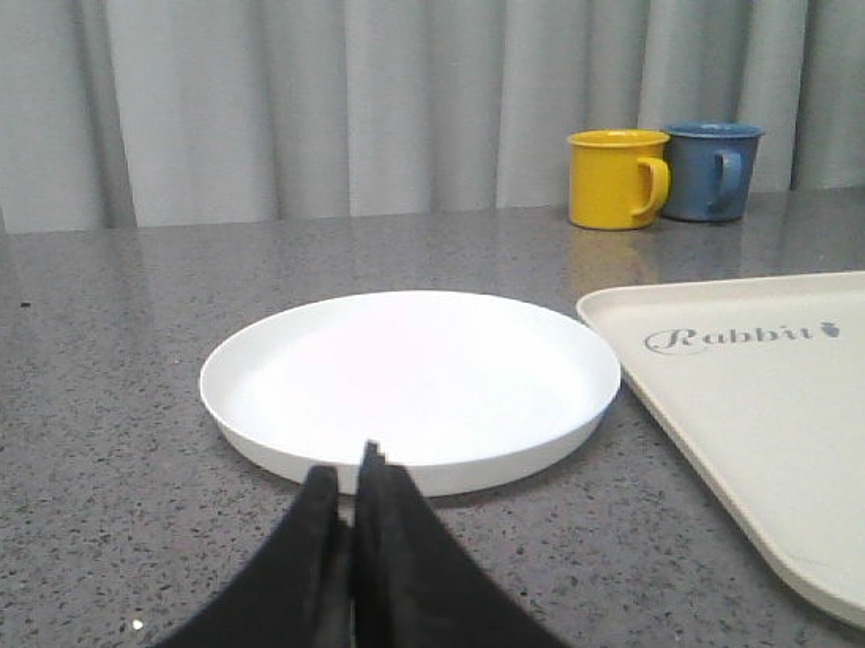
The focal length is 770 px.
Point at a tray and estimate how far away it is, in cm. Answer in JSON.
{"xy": [747, 366], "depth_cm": 36.0}
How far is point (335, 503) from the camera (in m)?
0.110
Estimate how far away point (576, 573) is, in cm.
23.9
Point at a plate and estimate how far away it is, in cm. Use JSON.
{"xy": [474, 390], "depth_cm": 36.0}
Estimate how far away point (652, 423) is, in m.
0.323
